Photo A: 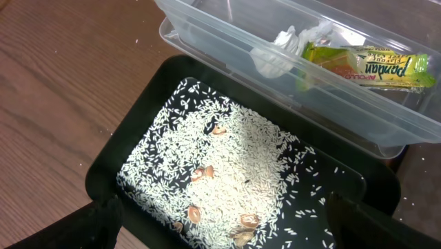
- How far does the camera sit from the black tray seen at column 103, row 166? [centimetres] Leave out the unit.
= 25.2
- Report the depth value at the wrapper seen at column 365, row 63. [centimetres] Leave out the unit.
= 24.9
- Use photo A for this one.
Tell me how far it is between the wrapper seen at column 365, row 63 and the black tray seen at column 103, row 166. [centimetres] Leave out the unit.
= 31.7
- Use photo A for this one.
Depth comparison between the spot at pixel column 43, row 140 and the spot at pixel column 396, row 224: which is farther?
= spot at pixel column 43, row 140
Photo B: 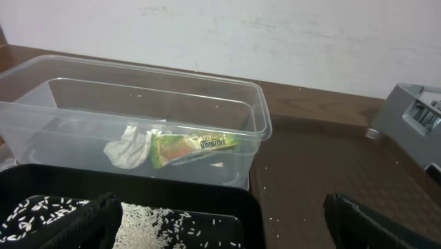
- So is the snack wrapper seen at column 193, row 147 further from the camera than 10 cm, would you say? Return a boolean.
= True
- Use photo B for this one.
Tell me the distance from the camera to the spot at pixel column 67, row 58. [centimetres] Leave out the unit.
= 32.5
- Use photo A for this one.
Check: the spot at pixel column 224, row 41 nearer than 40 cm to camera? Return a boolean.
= True
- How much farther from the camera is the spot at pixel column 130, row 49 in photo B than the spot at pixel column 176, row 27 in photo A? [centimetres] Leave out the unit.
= 31.7
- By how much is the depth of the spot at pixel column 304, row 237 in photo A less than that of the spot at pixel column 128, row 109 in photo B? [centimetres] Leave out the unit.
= 14.1
